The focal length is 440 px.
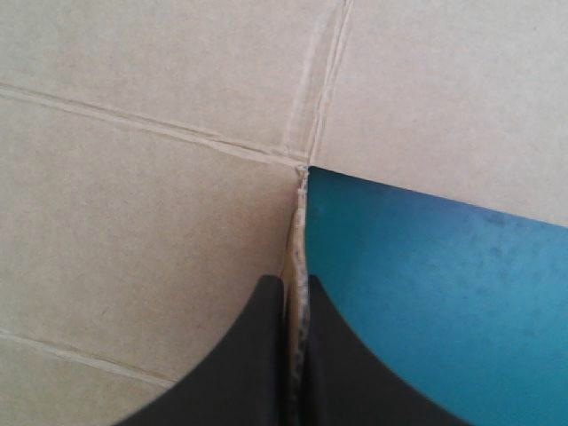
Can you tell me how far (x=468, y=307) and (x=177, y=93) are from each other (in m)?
0.142

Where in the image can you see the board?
(299, 257)

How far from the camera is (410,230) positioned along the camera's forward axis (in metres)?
0.172

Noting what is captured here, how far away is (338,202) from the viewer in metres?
0.173

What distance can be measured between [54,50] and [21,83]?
0.78 inches

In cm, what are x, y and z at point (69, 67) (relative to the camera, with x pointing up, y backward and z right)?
(5.0, -17.5, -8.4)

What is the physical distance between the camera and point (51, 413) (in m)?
0.201

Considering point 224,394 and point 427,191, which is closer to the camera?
point 224,394

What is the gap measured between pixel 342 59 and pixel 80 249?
133 mm

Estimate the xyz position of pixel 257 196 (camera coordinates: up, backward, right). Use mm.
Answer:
(-2, -175, -10)

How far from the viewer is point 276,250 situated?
0.585 feet

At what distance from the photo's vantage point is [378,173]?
169mm

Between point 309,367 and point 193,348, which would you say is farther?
point 193,348

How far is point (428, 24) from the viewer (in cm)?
15.8

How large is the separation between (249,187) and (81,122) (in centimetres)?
7.3

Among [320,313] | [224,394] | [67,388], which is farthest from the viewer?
[67,388]

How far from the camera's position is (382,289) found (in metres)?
0.177

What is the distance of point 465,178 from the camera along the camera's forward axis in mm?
166
